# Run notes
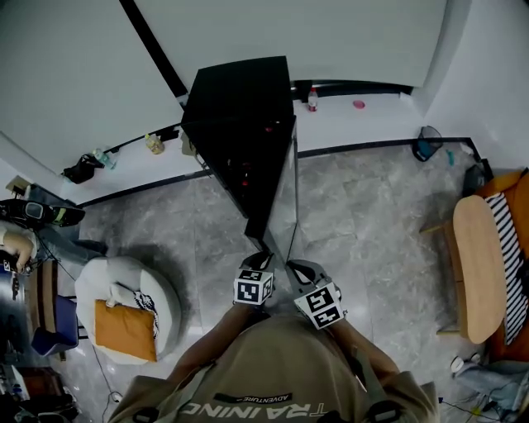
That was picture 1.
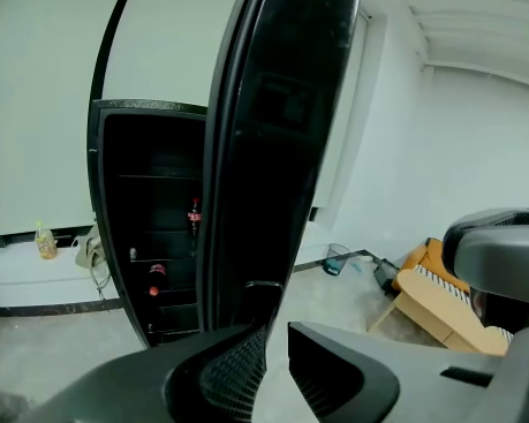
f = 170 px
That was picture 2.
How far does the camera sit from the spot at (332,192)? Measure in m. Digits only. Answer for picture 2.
1.53
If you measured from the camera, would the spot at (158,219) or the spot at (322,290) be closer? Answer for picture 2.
spot at (158,219)
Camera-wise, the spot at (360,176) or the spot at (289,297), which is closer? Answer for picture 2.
spot at (289,297)
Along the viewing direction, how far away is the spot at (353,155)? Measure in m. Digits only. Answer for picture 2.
1.35
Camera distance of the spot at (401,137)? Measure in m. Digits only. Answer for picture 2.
1.53
